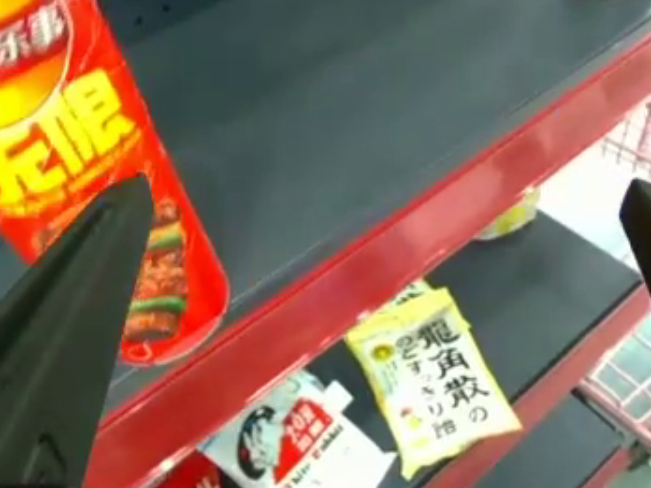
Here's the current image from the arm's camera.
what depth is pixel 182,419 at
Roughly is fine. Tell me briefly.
Approximately 12 inches.

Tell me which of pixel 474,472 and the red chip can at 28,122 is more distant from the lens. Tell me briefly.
My answer is pixel 474,472.

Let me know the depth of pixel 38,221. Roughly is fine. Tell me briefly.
I'd estimate 9 inches.

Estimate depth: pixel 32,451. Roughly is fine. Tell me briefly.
About 3 inches from the camera.

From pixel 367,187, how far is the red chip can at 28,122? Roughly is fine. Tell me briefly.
roughly 7 inches

